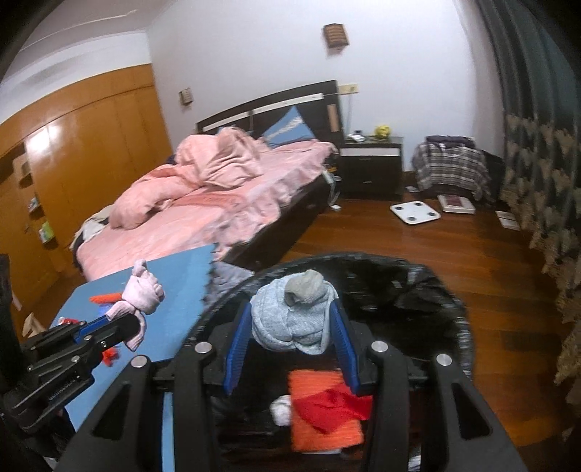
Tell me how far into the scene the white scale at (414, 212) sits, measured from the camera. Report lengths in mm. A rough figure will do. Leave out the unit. 1369
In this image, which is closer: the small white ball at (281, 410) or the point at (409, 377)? point at (409, 377)
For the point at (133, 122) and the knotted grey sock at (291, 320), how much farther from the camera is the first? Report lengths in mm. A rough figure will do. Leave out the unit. 2231
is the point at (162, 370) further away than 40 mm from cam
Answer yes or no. yes
